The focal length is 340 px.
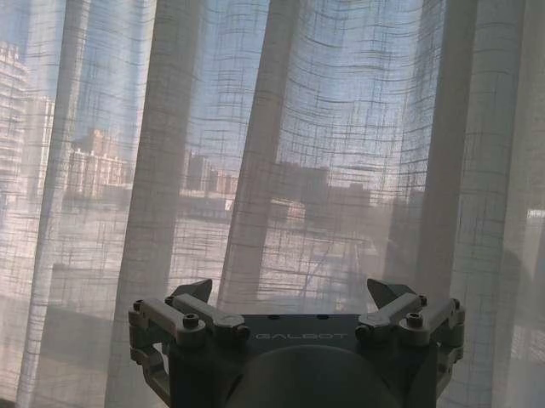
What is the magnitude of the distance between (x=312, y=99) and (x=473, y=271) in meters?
0.25

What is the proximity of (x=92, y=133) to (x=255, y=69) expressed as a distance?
9.75 inches

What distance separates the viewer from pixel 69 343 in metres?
0.47

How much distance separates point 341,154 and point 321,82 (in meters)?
0.09

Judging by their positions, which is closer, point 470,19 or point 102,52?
point 470,19

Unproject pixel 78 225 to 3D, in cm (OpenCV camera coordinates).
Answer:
(-27.3, 2.4, 46.9)

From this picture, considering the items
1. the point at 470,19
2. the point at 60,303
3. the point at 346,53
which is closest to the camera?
the point at 470,19

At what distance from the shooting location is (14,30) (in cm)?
52.7

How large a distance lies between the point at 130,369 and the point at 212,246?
0.18 metres

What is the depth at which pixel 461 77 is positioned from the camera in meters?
0.32

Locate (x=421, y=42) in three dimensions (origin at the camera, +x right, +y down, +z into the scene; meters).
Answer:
(0.162, -0.182, 0.367)

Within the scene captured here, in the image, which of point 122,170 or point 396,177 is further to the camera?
point 122,170

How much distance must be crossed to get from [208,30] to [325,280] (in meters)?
0.36

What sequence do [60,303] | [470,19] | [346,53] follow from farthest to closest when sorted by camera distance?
1. [60,303]
2. [346,53]
3. [470,19]

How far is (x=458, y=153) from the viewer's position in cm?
31.4

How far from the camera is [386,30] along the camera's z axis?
387 millimetres

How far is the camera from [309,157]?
391mm

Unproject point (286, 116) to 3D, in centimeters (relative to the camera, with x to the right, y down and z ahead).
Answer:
(1.4, -10.4, 37.6)

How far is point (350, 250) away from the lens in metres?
0.39

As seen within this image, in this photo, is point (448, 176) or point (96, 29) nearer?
point (448, 176)

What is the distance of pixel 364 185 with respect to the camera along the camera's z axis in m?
0.39

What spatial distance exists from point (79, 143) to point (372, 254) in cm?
42.1

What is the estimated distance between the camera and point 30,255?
51.8cm
